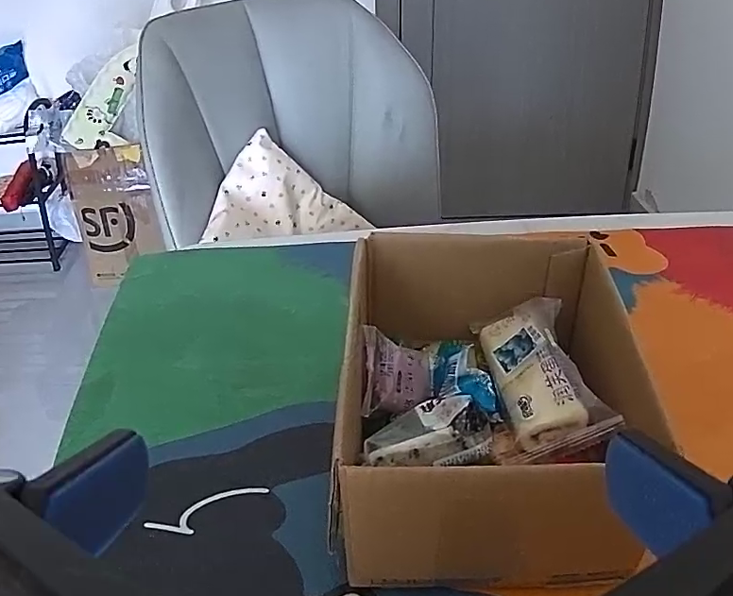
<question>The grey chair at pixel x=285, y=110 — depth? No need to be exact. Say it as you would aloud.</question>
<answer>one hundred one centimetres</answer>
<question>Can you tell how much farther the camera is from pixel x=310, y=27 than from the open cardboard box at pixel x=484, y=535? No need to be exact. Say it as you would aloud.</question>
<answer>seventy centimetres</answer>
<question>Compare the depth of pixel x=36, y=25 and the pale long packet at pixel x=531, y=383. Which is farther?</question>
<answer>pixel x=36, y=25</answer>
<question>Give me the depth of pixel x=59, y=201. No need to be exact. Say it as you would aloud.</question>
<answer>one hundred eighty-nine centimetres</answer>
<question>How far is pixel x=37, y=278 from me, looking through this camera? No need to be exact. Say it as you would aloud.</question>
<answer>one hundred ninety-six centimetres</answer>
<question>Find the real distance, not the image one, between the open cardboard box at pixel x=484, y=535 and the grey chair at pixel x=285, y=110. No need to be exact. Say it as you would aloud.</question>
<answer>eighty-three centimetres</answer>
